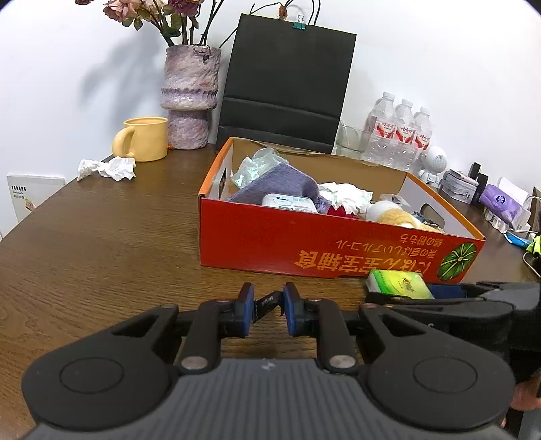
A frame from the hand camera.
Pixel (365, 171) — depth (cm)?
41.4 cm

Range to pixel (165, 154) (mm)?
474 mm

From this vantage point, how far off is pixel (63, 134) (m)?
0.577 m

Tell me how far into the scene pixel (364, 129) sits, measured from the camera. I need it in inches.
24.3 in

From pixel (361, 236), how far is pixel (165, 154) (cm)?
42.5 cm

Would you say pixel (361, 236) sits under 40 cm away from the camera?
yes

